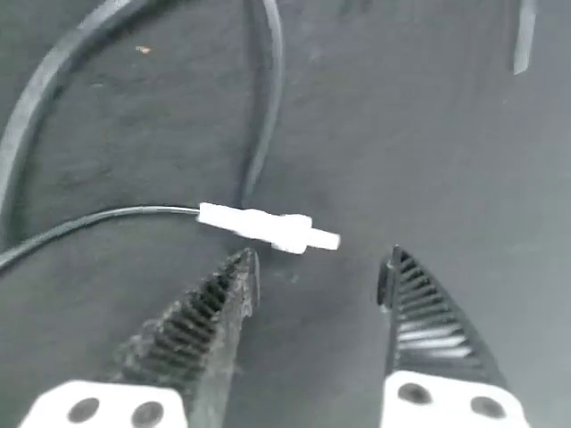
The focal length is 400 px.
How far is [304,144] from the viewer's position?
181 mm

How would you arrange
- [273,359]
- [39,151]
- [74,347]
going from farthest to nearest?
[273,359], [74,347], [39,151]

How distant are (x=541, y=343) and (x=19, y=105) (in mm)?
462

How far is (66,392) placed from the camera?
74mm

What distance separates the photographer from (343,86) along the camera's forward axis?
184mm

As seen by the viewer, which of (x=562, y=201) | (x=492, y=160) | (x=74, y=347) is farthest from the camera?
(x=562, y=201)

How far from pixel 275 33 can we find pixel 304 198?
0.072 meters

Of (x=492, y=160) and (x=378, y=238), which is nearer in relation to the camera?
(x=378, y=238)

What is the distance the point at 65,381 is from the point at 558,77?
34.0 centimetres

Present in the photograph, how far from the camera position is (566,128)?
308mm

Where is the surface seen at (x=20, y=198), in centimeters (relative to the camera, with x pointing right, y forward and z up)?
(-8.2, 12.8, 0.3)

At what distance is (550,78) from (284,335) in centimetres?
24.9

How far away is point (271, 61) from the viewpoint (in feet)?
0.530

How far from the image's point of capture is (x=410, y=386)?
75 mm

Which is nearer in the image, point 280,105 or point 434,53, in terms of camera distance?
point 280,105

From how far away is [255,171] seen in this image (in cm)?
17.1

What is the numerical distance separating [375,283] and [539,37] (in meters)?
0.188

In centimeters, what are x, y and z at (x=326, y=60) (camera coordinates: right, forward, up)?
(2.0, 17.5, 6.4)

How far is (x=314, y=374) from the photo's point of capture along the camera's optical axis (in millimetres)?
227

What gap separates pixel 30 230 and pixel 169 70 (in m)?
0.070

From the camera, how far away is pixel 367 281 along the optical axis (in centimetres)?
22.9

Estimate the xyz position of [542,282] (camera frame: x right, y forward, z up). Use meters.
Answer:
(0.230, 0.358, -0.066)

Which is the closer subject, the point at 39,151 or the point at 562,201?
the point at 39,151
